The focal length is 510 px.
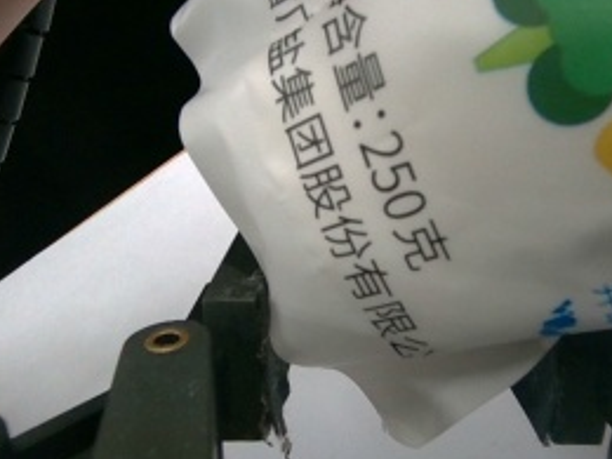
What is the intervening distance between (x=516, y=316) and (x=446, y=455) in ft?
0.366

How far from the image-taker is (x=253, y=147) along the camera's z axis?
0.068m

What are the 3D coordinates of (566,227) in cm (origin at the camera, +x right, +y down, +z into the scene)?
(2.9, 0.0, 5.5)

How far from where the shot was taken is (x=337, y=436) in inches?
6.88

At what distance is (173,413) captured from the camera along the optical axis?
60 mm

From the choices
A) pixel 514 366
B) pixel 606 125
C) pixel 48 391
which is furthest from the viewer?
pixel 48 391

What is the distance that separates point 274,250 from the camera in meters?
0.070

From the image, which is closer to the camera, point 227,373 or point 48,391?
point 227,373

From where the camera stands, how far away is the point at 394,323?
0.221ft

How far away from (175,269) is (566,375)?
0.242m

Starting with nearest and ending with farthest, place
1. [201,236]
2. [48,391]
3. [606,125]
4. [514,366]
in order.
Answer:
[606,125], [514,366], [48,391], [201,236]

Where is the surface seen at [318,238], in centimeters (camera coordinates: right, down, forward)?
(0.2, 0.1, 6.6)

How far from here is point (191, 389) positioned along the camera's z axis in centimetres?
6.3

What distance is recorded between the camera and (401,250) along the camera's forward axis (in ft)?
0.205

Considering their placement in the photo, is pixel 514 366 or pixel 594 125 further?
pixel 514 366

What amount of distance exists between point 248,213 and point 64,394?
0.715 ft

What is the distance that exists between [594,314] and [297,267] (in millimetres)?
38

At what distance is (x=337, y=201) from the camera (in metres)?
0.064

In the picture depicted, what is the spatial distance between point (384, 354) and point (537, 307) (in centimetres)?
2.2

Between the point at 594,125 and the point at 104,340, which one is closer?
the point at 594,125

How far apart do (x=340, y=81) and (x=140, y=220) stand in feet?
1.024

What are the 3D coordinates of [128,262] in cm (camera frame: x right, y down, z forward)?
(-10.5, 2.0, 31.4)

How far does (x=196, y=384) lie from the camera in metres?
0.064
